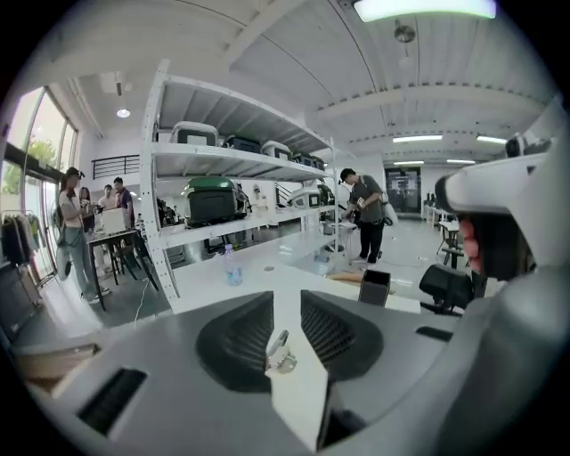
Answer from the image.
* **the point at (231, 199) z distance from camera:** 0.76 m
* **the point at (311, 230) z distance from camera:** 2.17 m
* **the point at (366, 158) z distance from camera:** 4.64 m
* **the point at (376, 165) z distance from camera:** 4.50 m
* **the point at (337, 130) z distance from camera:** 3.01 m
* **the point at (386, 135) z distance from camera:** 2.96 m
